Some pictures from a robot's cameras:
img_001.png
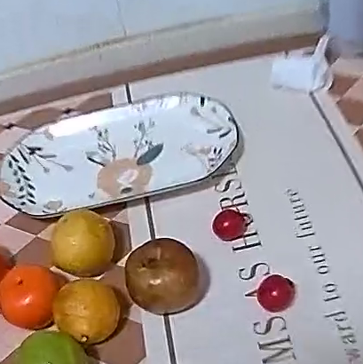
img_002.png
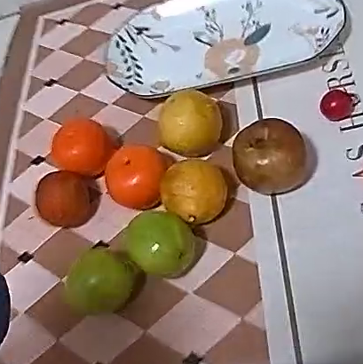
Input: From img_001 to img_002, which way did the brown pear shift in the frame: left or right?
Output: Right
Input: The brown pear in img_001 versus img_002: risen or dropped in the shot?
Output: Dropped
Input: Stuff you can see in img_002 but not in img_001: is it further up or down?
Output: Down
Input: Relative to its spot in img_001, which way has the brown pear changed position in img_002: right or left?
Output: Right
